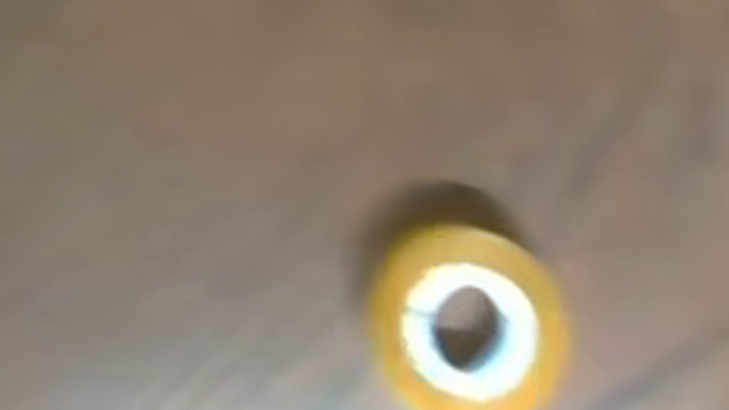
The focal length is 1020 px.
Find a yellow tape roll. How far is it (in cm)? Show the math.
Pixel: (483, 395)
Edges: (370, 330), (567, 330)
Apparent size = 567 - 370 = 197 px
Real size: about 5.5 cm
Depth = focal length * real size / apparent size = 1020 * 5.5 / 197 = 28.5 cm
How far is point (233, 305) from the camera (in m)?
0.29
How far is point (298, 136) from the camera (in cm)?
29.8
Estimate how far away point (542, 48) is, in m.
0.30
